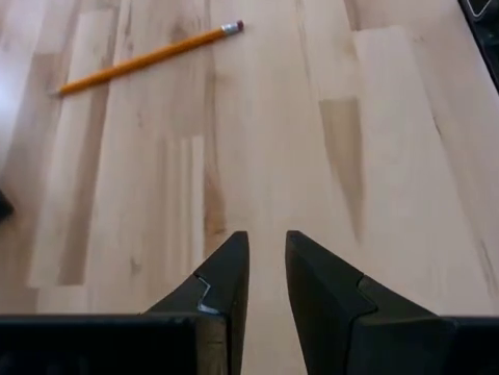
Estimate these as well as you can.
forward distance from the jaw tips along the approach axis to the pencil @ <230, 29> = 25 centimetres
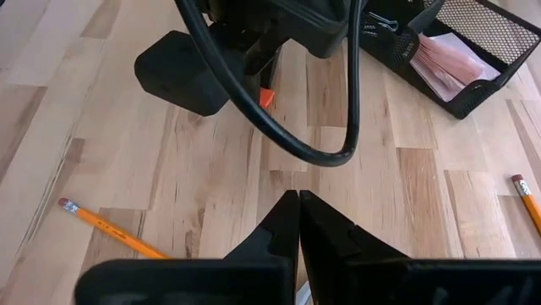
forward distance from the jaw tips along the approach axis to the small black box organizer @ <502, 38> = 23 centimetres
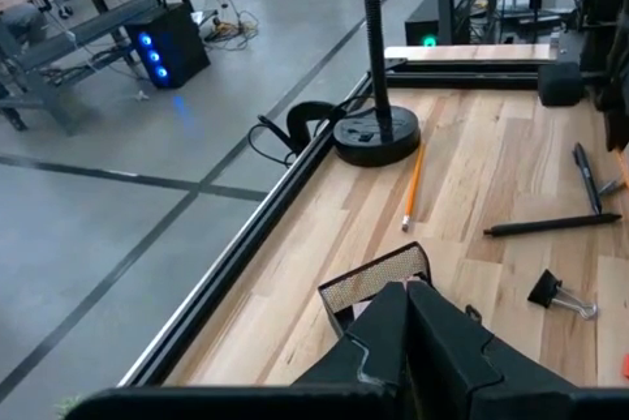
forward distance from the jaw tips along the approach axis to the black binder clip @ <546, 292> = 25 centimetres
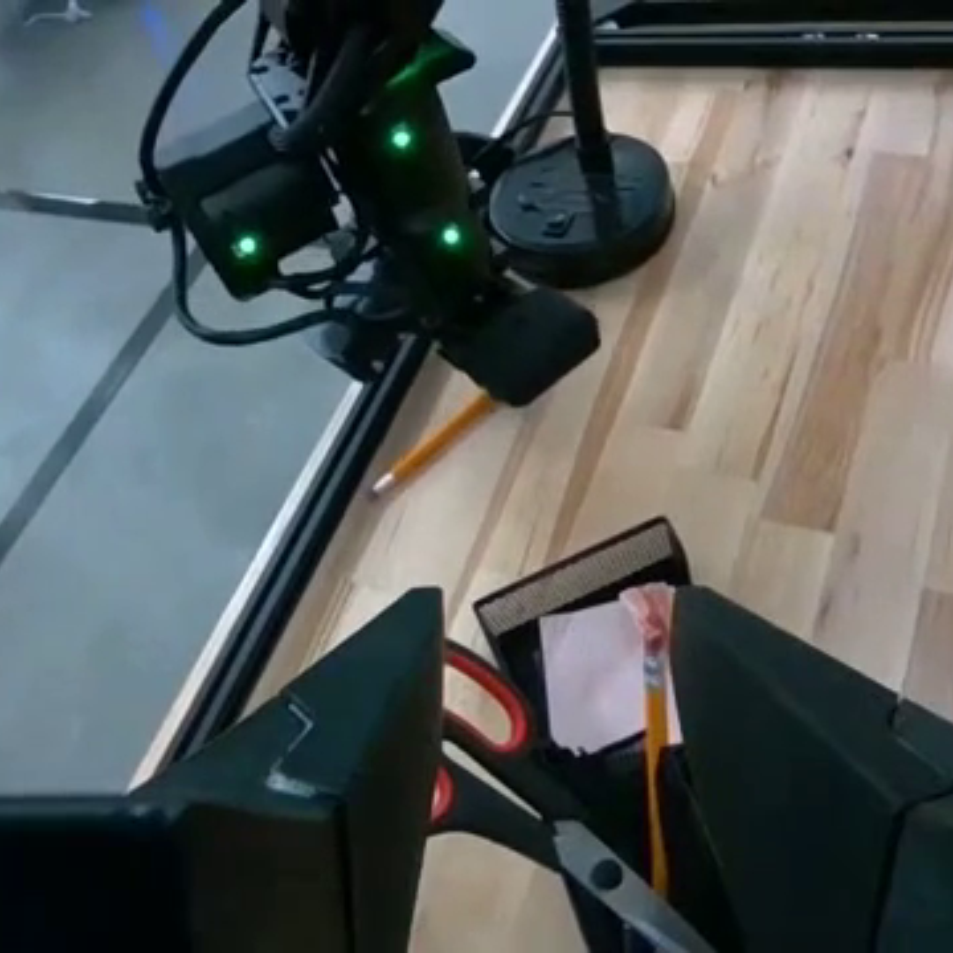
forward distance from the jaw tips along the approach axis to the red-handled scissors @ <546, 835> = 15 centimetres
